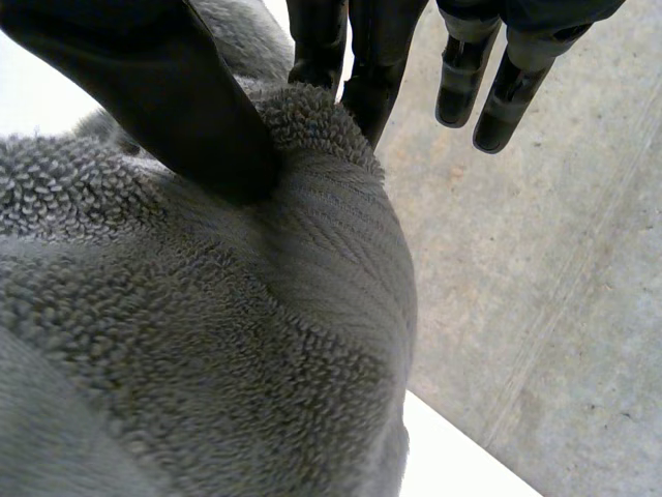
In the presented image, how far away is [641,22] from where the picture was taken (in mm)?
591

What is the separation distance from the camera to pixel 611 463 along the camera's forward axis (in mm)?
546

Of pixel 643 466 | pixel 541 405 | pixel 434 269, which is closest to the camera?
pixel 643 466

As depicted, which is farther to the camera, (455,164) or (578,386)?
(455,164)

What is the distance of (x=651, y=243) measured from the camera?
1.807 ft

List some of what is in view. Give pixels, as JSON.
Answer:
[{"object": "towel", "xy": [207, 342]}]

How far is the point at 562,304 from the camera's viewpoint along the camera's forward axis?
613mm

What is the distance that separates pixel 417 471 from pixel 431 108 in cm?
64.7

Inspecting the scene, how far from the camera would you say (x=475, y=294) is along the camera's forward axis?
27.85 inches

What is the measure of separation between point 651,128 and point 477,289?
0.339m

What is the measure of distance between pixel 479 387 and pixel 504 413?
53 millimetres

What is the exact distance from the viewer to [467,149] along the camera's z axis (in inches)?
29.68

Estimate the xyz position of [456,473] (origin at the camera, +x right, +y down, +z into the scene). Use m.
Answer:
(0.178, 0.315, 0.558)

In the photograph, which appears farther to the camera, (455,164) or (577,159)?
(455,164)

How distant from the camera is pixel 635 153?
1.889 feet

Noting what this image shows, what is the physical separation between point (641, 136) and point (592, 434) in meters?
0.427

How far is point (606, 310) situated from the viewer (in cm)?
57.5

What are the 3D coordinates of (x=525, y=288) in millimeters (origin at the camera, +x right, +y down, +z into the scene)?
(319, 69, 652)
